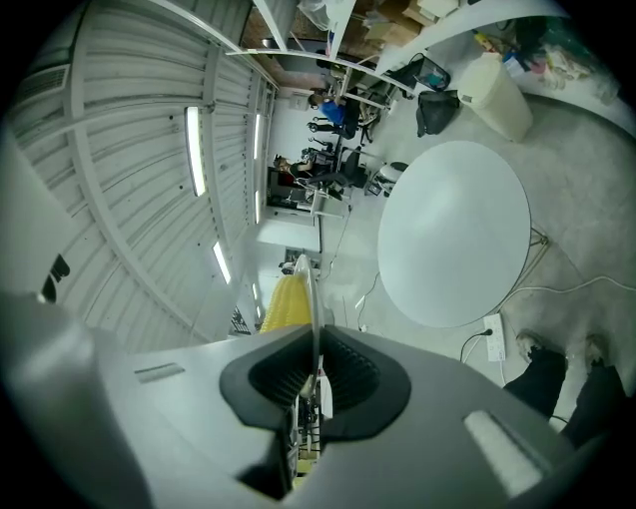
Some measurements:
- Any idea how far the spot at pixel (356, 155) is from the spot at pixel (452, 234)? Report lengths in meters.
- 1.76 m.
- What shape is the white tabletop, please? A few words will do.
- Round, like a disc
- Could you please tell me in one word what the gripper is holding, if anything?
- Nothing
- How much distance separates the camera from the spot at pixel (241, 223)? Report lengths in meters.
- 4.19 m.
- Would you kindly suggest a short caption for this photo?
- Sideways fisheye view of a workshop
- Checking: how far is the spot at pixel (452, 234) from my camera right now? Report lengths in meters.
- 0.26 m.
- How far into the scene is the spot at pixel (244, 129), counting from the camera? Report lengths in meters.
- 2.82 m.
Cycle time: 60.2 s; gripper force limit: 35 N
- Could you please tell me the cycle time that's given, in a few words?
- 60.2 s
